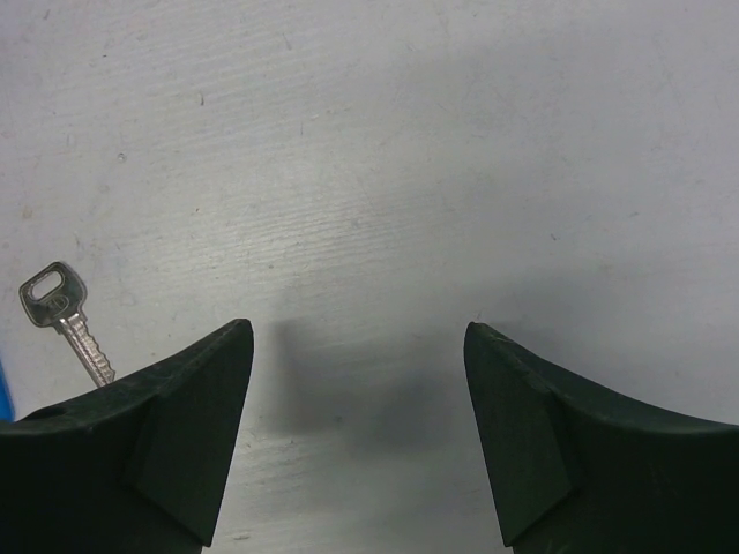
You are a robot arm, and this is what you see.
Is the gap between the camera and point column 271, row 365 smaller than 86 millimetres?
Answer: nope
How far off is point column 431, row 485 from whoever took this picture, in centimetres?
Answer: 16.3 centimetres
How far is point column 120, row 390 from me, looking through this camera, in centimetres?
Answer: 8.7 centimetres
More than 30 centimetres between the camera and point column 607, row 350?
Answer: nope
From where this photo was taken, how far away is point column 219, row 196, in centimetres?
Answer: 17.0 centimetres
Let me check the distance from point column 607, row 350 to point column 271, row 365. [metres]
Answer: 0.120 metres
